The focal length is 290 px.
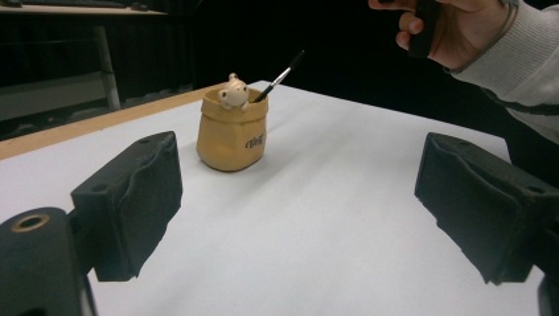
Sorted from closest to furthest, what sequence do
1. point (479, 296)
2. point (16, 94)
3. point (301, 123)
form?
point (479, 296) → point (301, 123) → point (16, 94)

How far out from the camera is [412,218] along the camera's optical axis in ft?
0.913

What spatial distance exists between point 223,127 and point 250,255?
137 millimetres

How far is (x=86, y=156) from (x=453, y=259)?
1.270ft

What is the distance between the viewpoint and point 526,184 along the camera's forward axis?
0.066 meters

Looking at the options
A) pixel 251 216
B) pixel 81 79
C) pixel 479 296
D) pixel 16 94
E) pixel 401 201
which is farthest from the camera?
pixel 81 79

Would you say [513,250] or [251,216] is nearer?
[513,250]

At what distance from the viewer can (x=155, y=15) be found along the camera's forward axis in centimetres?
134.5

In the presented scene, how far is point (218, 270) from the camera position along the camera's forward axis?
20.6cm

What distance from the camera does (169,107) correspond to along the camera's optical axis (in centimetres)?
52.7

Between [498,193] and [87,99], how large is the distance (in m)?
2.036

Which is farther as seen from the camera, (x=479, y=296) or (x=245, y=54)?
(x=245, y=54)

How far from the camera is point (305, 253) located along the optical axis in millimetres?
228

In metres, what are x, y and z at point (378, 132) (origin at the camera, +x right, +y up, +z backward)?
(0.164, 0.042, -0.473)

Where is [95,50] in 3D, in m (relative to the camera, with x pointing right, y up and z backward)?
(-1.118, 0.652, -1.719)

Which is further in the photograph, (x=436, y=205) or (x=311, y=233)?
(x=311, y=233)

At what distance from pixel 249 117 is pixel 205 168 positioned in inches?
3.18

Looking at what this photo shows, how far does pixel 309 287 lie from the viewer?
20.0 cm

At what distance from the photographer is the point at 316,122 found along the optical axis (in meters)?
0.494

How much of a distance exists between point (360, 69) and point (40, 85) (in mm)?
1667

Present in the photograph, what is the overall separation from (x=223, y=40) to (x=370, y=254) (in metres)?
1.219

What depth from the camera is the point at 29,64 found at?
5.032ft

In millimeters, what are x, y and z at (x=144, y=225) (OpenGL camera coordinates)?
(-36, -18, -75)
